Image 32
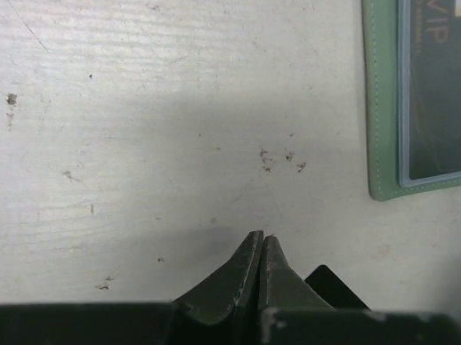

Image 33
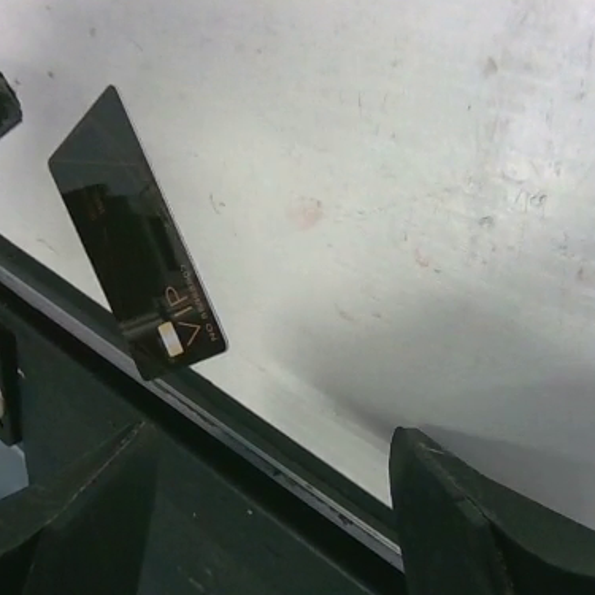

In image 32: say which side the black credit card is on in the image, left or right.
Right

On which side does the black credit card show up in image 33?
Left

